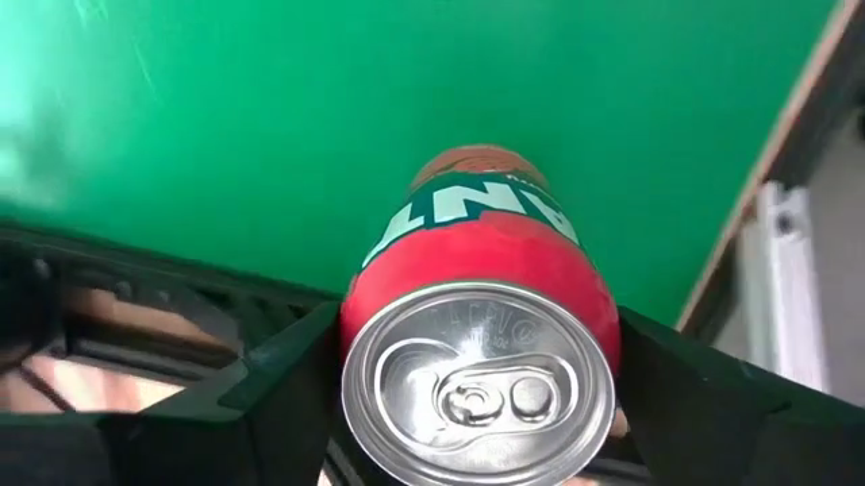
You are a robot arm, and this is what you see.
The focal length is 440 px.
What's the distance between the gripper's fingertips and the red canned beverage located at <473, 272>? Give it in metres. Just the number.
0.034
